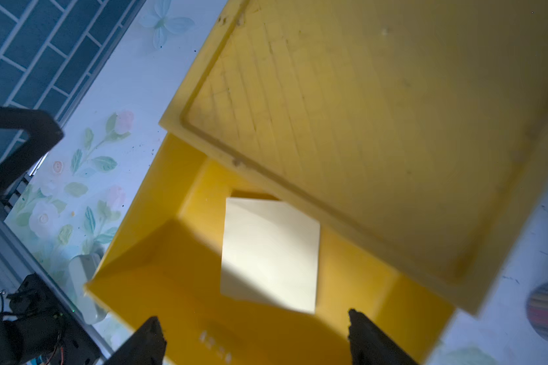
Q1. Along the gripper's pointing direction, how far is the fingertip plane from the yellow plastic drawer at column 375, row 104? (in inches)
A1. About 2.3 inches.

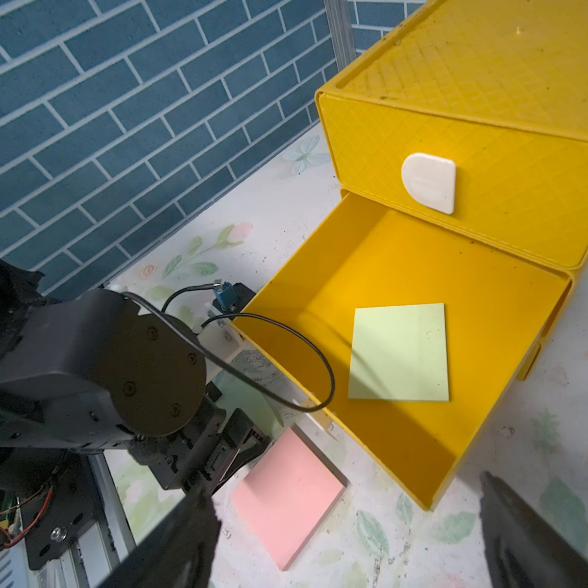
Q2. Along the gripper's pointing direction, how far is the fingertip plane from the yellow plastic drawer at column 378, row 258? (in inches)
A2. About 9.7 inches.

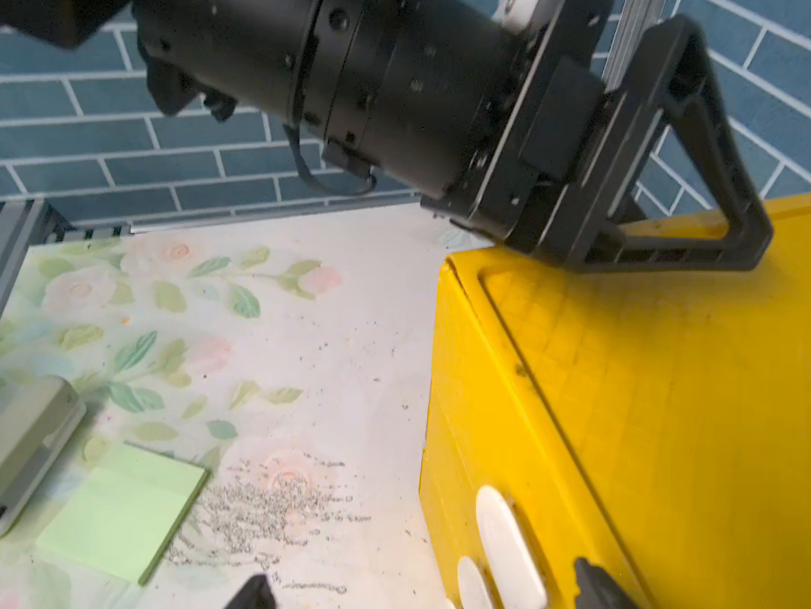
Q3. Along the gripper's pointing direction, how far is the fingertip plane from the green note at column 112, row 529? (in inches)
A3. About 6.3 inches.

